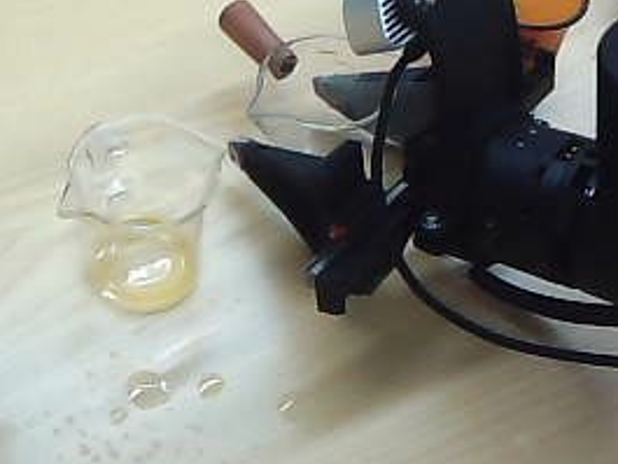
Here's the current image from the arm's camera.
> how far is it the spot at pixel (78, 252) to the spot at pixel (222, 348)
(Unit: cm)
I get 7.8cm.
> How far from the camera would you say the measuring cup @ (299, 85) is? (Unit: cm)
Roughly 49.3cm from the viewpoint.
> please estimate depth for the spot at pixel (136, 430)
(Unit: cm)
Roughly 41.0cm from the viewpoint.
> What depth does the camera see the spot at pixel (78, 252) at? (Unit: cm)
The camera is 45.7cm from the spot at pixel (78, 252).
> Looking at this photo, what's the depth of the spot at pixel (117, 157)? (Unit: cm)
The camera is 49.2cm from the spot at pixel (117, 157).
